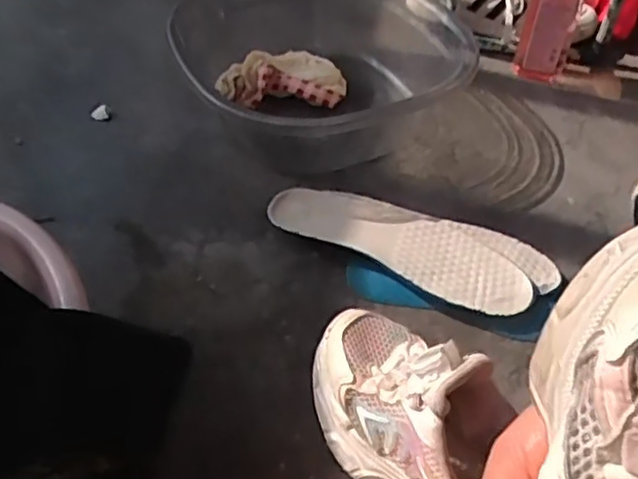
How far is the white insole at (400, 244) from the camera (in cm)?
58.8
